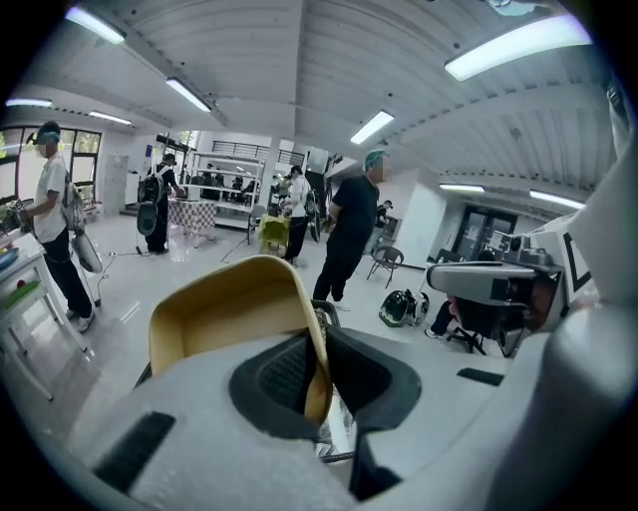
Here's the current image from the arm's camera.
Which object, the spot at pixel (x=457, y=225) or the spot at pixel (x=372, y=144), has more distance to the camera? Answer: The spot at pixel (x=457, y=225)
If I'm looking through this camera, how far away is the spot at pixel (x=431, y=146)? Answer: ~2.08 m
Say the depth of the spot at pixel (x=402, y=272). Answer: ~3.43 m
